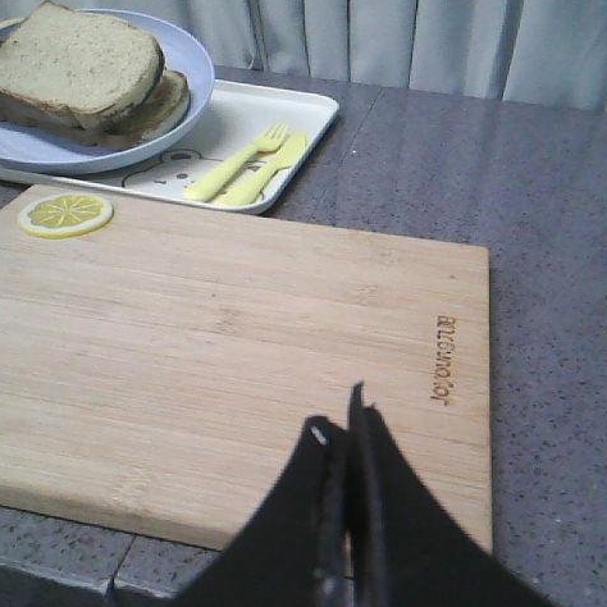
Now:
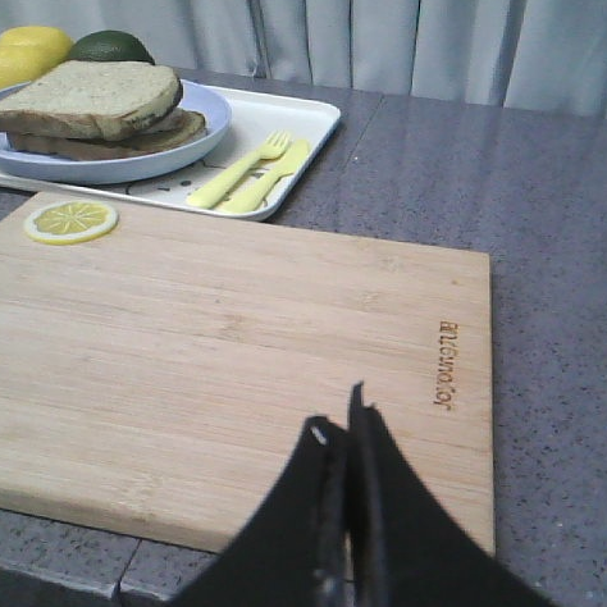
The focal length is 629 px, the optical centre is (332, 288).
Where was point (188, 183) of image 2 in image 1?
[185, 176]
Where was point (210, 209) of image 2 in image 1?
[207, 202]
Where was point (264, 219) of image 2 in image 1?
[261, 212]
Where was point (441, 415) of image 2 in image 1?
[438, 410]
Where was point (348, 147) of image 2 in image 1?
[346, 140]
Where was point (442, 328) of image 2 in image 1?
[440, 322]
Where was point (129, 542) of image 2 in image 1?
[124, 538]
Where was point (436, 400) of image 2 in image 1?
[433, 395]
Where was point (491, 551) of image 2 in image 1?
[488, 547]
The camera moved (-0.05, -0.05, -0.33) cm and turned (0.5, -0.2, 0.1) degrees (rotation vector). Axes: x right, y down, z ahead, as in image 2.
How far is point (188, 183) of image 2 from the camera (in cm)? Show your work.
In image 1: (185, 176)
Lens distortion: small
Corrected for the turn = (185, 176) rotated by (-0.5, 0.2, -0.1) degrees = (187, 182)
Shift in x = 187 − 188 = -1 px, too small to triangulate
Estimated depth ≈ 52.5 cm
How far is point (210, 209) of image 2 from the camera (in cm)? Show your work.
In image 1: (207, 202)
Lens distortion: small
Corrected for the turn = (207, 202) rotated by (-0.5, 0.2, -0.1) degrees = (209, 208)
Shift in x = 209 − 210 = -1 px, too small to triangulate
Estimated depth ≈ 48.3 cm
